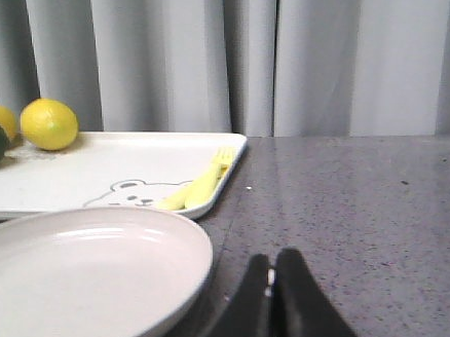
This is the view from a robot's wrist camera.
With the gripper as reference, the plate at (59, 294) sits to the left.
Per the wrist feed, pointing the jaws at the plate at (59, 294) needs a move down.
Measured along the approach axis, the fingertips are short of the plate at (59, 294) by 18.6 cm.
